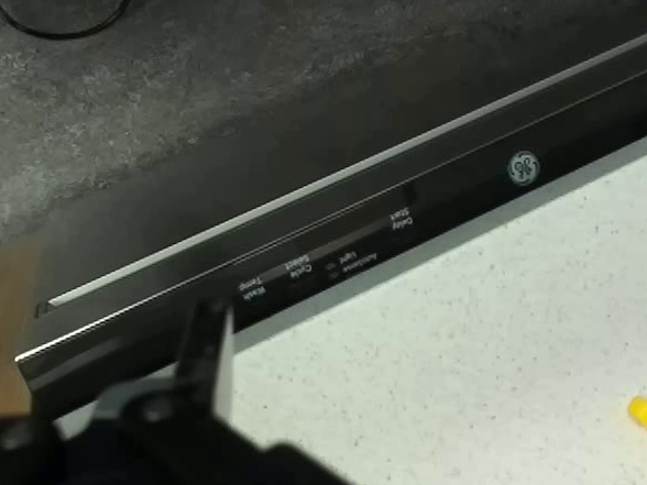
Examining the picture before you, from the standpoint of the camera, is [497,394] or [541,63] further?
[541,63]

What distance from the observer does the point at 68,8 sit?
114.8 cm

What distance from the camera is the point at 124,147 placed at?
1.219 m

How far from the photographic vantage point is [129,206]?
84.8 centimetres

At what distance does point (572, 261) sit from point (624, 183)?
52mm

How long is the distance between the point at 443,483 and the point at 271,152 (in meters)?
0.887

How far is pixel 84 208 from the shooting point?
97.8cm

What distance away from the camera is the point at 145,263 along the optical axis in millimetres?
537

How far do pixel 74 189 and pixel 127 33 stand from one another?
9.78 inches

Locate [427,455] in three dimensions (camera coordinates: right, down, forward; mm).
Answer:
(56, 116, 444)

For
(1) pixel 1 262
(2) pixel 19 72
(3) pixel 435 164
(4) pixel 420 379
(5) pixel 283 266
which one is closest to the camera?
(4) pixel 420 379

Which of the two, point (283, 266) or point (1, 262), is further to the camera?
point (1, 262)

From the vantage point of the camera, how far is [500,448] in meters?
0.459

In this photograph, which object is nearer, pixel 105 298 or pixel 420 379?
pixel 420 379

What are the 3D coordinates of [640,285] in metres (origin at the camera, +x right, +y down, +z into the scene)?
(0.180, 0.024, 0.468)

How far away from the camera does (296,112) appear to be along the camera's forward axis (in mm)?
1286

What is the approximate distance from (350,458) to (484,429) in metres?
0.080

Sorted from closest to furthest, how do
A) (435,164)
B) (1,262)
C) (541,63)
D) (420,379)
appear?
1. (420,379)
2. (435,164)
3. (1,262)
4. (541,63)

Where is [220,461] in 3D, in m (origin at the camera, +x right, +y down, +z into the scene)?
(-0.013, 0.027, 0.098)

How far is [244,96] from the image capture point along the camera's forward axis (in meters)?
1.256

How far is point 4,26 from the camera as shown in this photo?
114.1 centimetres

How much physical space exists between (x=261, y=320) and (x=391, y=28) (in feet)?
3.113
